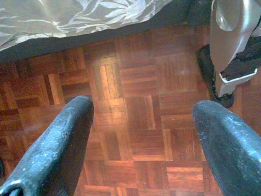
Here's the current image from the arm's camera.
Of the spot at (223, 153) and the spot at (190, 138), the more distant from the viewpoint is the spot at (190, 138).
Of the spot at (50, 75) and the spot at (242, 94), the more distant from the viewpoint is the spot at (50, 75).
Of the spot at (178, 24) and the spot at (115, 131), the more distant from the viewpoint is the spot at (115, 131).
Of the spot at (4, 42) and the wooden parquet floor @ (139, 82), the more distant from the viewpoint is the wooden parquet floor @ (139, 82).
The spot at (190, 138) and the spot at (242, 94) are 9.1 in apart.
